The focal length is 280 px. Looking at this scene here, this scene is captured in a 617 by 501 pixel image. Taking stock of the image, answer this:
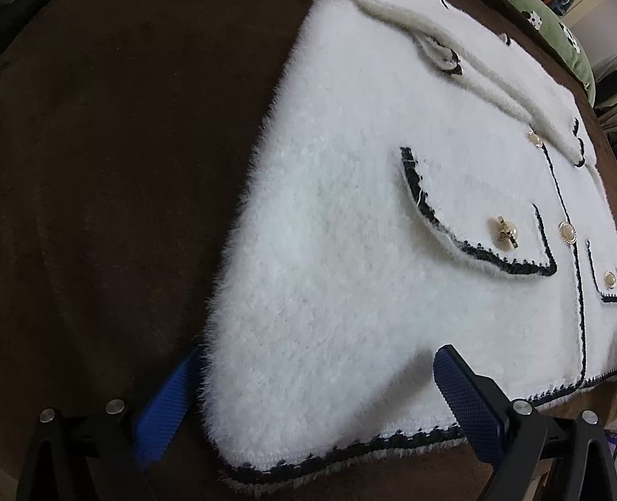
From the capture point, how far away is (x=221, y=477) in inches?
3.04

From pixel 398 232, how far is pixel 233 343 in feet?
0.256

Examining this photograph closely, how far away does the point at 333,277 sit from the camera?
0.101m

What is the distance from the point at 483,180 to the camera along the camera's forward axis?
0.148m

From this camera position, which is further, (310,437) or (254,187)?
(254,187)

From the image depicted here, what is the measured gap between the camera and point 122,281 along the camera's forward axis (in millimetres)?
95

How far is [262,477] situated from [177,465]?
0.037 meters

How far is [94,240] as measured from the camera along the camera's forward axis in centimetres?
9.6

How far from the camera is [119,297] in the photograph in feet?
0.303

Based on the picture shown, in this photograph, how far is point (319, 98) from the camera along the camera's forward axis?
0.129 metres

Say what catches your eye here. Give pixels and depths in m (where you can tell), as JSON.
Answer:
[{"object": "dark brown blanket", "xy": [86, 195], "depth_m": 0.100}, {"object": "green spotted pillow", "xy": [554, 25]}, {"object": "fluffy white cardigan", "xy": [352, 250], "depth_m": 0.106}]

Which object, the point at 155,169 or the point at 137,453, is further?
the point at 155,169

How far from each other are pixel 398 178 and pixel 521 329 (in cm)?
11.0

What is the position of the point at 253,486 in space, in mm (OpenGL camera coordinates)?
(-20, -80, -70)

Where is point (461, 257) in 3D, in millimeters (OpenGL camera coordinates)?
(70, -2, -116)

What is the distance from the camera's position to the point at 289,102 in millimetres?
124

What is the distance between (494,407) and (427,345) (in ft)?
0.147

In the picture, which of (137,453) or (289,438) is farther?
(289,438)
